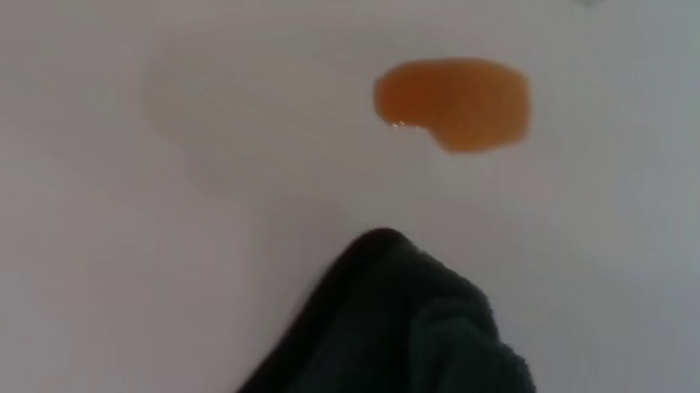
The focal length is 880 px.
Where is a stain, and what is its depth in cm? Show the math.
Location: (455, 102)
Edge pixels: (374, 105), (529, 105)
Size in the image = 529 - 374 = 155 px
Physical size ≈ 4.8 cm
Depth = focal length * physical size / size in the image = 880 * 4.8 / 155 = 27.3 cm
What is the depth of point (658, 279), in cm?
24.3
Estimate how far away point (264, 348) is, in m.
0.226
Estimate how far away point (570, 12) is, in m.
0.299
